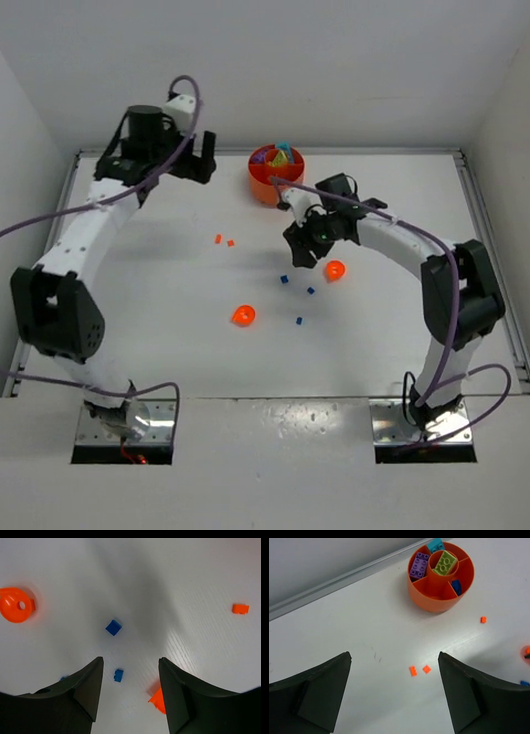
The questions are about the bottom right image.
The purple plastic brick @ column 419, row 565 right of the gripper? Return a boolean.
Answer:
true
Left or right of the claw is the round orange plastic dish @ column 432, row 605?
Answer:
right
Say the depth of the lime plastic brick @ column 444, row 563. Give it in centimetres.
Answer:
33.9 centimeters
In order to align with the lime plastic brick @ column 444, row 563, should the arm translate left or right?
Answer:
right
Find the distance between the purple plastic brick @ column 419, row 565 and the camera. Give it in centimetres.
Answer:
36.0 centimeters
